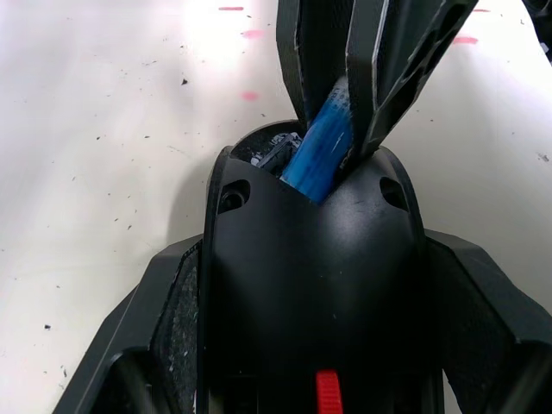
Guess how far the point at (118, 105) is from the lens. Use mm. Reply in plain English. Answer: Seen from the camera, the point at (118, 105) lies at a depth of 132 mm.
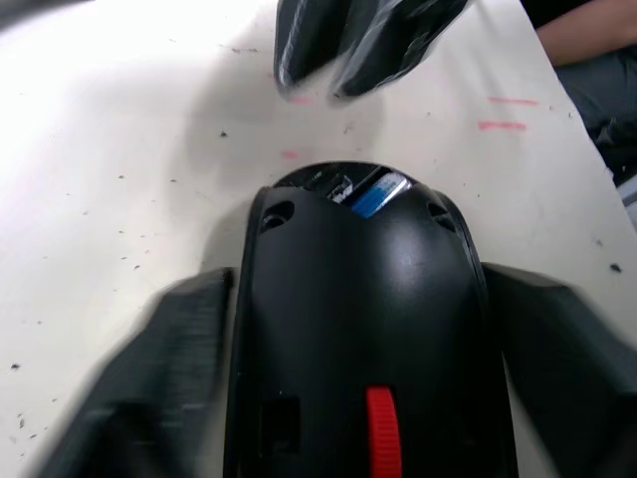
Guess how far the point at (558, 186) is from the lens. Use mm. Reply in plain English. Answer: Seen from the camera, the point at (558, 186) lies at a depth of 147 mm.
